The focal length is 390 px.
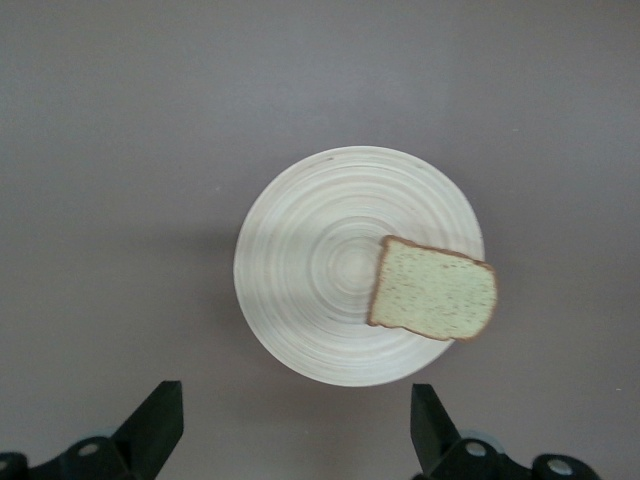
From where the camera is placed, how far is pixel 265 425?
1.779ft

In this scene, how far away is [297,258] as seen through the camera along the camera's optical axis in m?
0.48

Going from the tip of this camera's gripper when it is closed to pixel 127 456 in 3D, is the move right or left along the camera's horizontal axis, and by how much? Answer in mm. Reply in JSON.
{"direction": "left", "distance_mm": 47}

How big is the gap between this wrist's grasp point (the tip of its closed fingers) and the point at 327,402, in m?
0.41

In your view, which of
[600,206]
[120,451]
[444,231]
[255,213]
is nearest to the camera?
[120,451]

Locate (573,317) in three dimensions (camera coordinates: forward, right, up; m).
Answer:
(0.533, 0.347, -0.101)

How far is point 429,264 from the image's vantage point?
1.516 ft

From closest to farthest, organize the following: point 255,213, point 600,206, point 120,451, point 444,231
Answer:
point 120,451 < point 255,213 < point 444,231 < point 600,206

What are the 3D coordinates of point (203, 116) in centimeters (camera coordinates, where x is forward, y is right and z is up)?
(45.1, -14.0, 14.9)

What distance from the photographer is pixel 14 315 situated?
487 millimetres

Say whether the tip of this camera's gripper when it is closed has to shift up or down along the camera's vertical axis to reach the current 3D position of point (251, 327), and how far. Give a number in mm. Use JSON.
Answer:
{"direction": "down", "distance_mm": 38}

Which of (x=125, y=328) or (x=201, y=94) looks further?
(x=125, y=328)

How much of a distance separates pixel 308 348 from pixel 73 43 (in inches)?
17.50

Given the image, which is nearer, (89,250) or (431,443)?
(431,443)

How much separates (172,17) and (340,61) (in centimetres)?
19.3

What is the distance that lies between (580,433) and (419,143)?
0.50 metres

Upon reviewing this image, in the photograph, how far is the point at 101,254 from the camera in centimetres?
47.8

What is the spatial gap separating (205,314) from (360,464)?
0.32 metres

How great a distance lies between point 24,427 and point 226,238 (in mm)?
382

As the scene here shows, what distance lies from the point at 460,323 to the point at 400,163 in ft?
0.67

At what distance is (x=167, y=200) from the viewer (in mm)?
469

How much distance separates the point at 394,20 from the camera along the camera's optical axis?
44.0 centimetres

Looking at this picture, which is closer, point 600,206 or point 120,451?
point 120,451

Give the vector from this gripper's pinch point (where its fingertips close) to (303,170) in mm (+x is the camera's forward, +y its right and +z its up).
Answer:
(270, -12, 145)

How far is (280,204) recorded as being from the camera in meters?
0.45

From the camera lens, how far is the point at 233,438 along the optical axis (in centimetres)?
54.3

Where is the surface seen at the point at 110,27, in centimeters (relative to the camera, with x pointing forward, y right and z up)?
(42.5, -23.5, 24.0)
